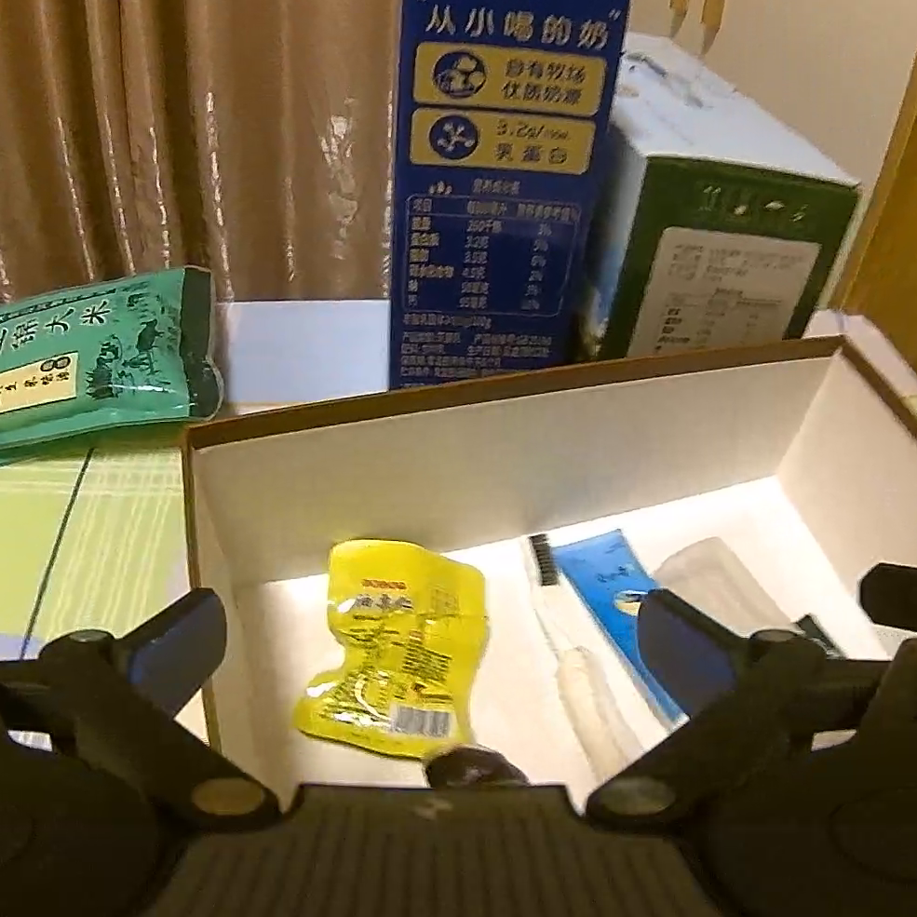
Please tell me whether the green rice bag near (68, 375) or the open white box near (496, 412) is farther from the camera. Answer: The green rice bag.
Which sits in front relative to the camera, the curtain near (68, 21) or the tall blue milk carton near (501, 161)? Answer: The tall blue milk carton.
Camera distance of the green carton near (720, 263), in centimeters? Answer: 31.4 cm.
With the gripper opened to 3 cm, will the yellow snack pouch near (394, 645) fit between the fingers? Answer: Nope.
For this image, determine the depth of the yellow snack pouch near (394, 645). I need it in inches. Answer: 12.1 in.
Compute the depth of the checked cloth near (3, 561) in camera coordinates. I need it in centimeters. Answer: 33.3 cm.
